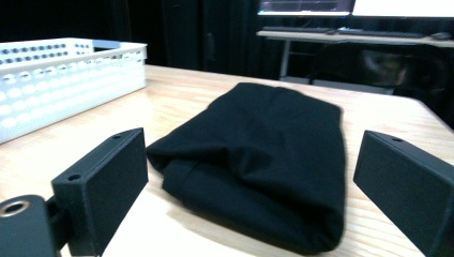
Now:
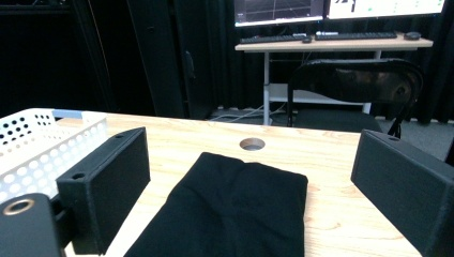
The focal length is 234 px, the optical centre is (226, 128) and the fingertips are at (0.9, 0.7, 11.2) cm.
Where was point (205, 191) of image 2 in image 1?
[244, 104]
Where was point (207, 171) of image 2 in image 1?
[246, 91]
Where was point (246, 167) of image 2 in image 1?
[284, 91]
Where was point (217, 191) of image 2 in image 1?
[257, 104]
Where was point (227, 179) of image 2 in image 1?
[266, 97]
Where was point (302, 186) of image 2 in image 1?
[337, 114]
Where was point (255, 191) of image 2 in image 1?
[293, 107]
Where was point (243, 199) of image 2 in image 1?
[282, 112]
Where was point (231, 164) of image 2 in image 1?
[269, 89]
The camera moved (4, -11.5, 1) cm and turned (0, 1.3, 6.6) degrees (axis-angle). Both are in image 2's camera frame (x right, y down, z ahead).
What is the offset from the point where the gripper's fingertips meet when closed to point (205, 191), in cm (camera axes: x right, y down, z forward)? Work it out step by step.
In image 1: (244, 104)
Lens distortion: small
Without the rotation = (244, 104) rotated by (0, -1.3, -6.6) degrees = (236, 102)
Shift in y = 102 − 191 = -89 px
Pixels from centre = 102 − 128 = -26 px
Depth = (focal length × move down − pixels from centre × move ahead) ÷ shift = (234 × (-11.5) − (-26) × 1) ÷ (-89) = (-2691 − (-26)) ÷ (-89) = -2665 ÷ (-89) = 29.9 cm
Right of the camera = (x − centre x) × depth ÷ focal length = (205 − 226) × 29.9 ÷ 234 = -2.7 cm
Down from the camera = (y − centre y) × depth ÷ focal length = (191 − 128) × 29.9 ÷ 234 = 8.0 cm
Offset = (right, down, depth) − fingertips = (-2.7, 8.0, 29.9) − (0.9, 0.7, 11.2) = (-3.6, 7.3, 18.7) cm
Between the fingers? no
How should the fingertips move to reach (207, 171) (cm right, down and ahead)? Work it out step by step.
In image 1: (246, 91)
Lens distortion: small
Without the rotation = (246, 91) rotated by (0, -1.3, -6.6) degrees = (236, 89)
Shift in y = 89 − 171 = -82 px
Pixels from centre = 89 − 128 = -39 px
Depth = (focal length × move down − pixels from centre × move ahead) ÷ shift = (234 × (-11.5) − (-39) × 1) ÷ (-82) = (-2691 − (-39)) ÷ (-82) = -2652 ÷ (-82) = 32.3 cm
Right of the camera ≈ -2.7 cm
Down from the camera ≈ 6.1 cm
Offset = (right, down, depth) − fingertips = (-2.7, 6.1, 32.3) − (0.9, 0.7, 11.2) = (-3.6, 5.4, 21.1) cm
Between the fingers? no
